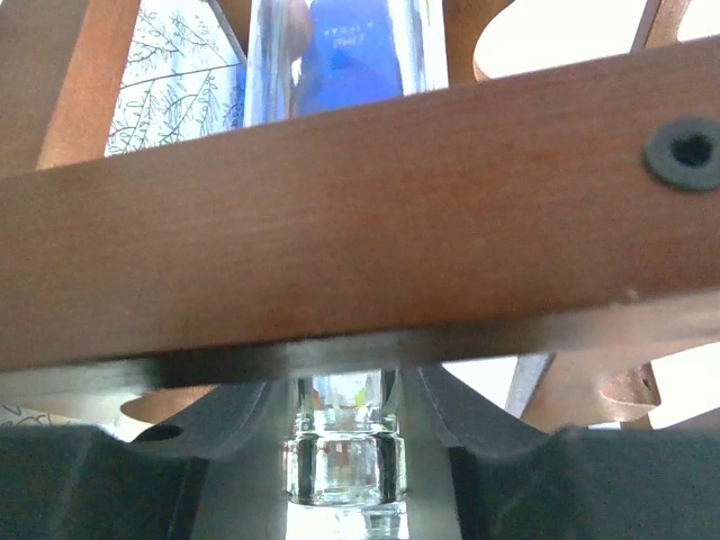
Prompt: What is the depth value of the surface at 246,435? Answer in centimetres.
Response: 6.9 cm.

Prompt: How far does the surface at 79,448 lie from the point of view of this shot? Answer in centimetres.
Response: 3.2 cm.

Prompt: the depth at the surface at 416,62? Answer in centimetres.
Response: 12.2 cm.

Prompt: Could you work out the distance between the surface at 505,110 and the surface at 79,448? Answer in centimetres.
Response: 5.1 cm.

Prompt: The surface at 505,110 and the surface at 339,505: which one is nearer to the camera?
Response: The surface at 505,110.

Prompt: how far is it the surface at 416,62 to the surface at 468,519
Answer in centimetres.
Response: 10.6 cm.

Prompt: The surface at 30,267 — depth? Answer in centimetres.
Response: 6.0 cm.

